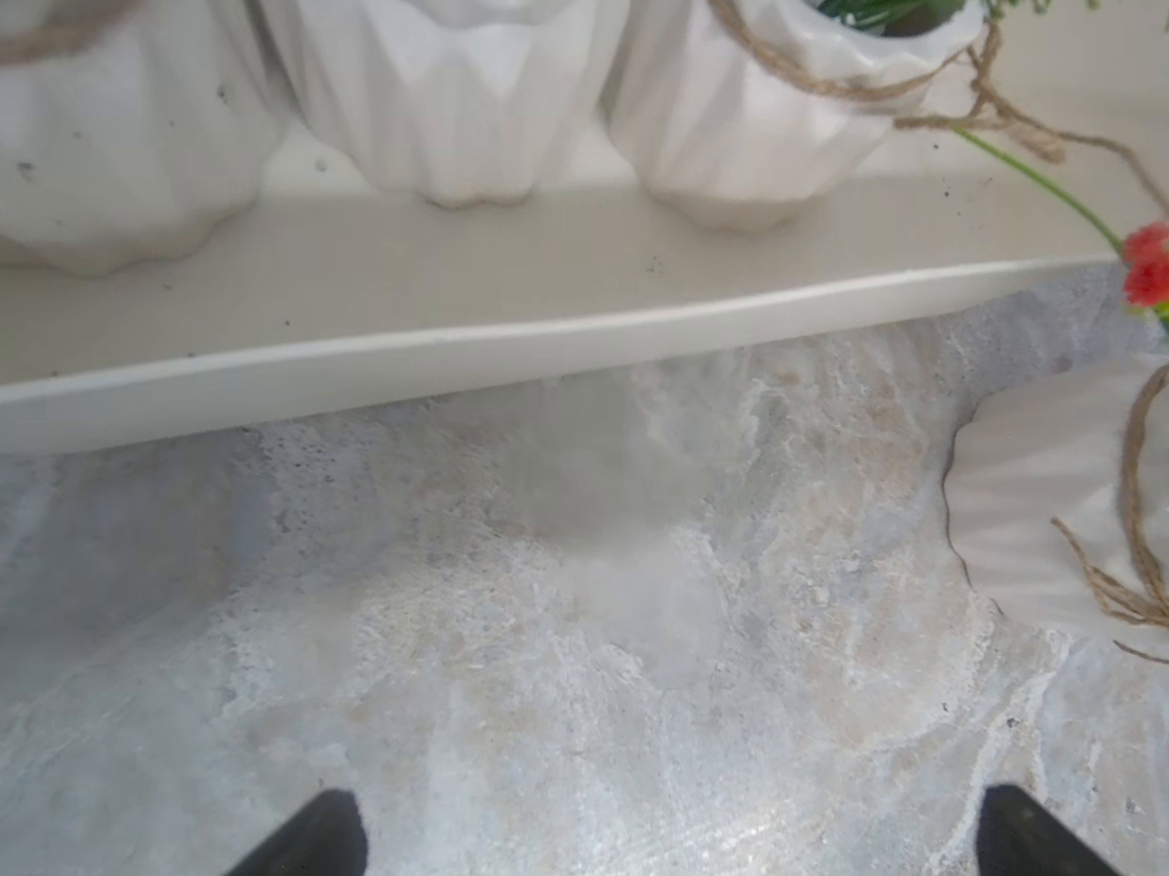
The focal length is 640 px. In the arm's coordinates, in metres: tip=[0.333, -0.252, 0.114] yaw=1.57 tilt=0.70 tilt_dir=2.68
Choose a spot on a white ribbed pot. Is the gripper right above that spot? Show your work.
White ribbed pot: at (447, 53)
Where the gripper would land: (554, 685)
Offset right in the picture ≈ -0.038 m
Offset up in the picture ≈ 0.130 m
Picture right, in the arm's axes = (cos(yaw), sin(yaw)) = (cos(1.57), sin(1.57)) = (0.001, 1.000)
Picture up, in the arm's axes = (-sin(yaw), cos(yaw)) = (-1.000, 0.001)
Move = offset right × picture right + offset up × picture up = -0.038 × (0.001, 1.000) + 0.130 × (-1.000, 0.001) = (-0.130, -0.038) m
New position = tip + move = (0.333, -0.252) + (-0.130, -0.038) = (0.203, -0.290) m
Distance to move = √((-0.130)² + (-0.038)²) = 0.135 m
Lined up (within 0.02 m)? 0.135 ≥ 0.02, so no
